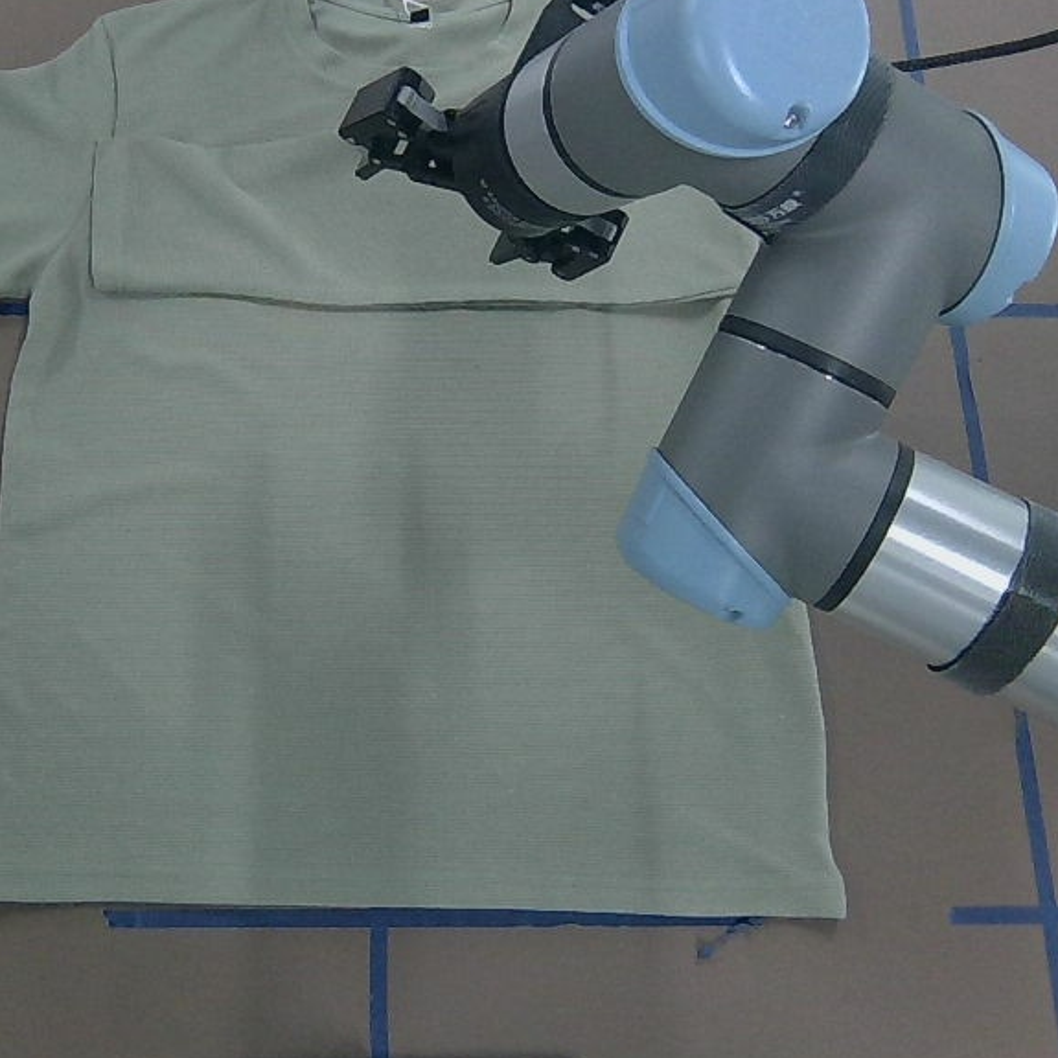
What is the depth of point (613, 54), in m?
0.469
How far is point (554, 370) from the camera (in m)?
0.870
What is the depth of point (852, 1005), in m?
0.742
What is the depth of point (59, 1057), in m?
0.730
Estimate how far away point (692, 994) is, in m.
0.745
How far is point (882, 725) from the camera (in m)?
0.798
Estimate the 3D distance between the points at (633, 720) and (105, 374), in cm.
41.7
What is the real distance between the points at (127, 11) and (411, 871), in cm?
66.0
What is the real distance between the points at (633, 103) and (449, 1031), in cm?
53.3
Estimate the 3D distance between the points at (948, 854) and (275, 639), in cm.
42.9
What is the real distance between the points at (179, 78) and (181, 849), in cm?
55.9
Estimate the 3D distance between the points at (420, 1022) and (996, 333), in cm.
59.5
